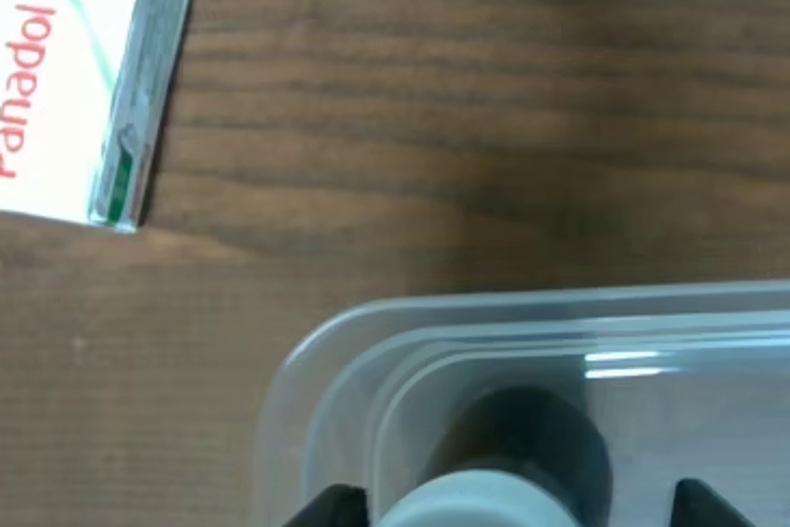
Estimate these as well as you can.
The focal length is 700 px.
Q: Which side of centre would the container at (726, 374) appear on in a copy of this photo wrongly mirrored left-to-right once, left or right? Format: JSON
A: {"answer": "left"}
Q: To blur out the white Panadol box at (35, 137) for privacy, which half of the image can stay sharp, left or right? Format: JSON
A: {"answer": "right"}
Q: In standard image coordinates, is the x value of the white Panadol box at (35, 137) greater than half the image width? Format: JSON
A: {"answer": "no"}
